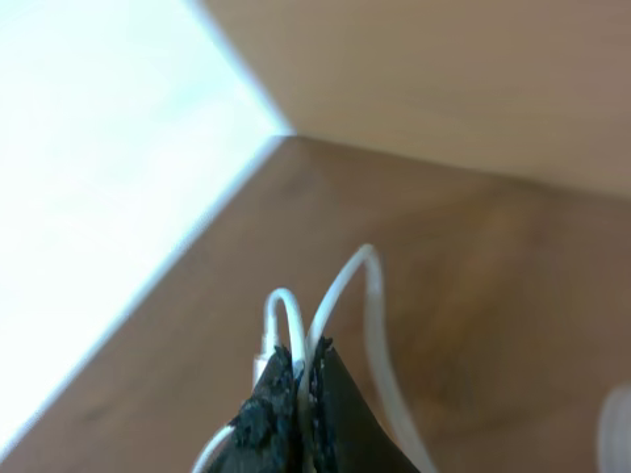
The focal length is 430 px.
<question>I'd like to know the distance between point (25, 315) and point (258, 360). (Unit: cm) Roughly is fine.</question>
<answer>Around 25cm</answer>
<question>what depth is point (8, 438) at
(Unit: cm) Roughly is fine.</question>
<answer>Around 43cm</answer>
<question>How distant is point (174, 162) from point (8, 438) (cm)? Roughly is fine.</question>
<answer>Around 34cm</answer>
<question>Camera-to-point (609, 443) range (cm)? Roughly is fine.</question>
<answer>Around 22cm</answer>
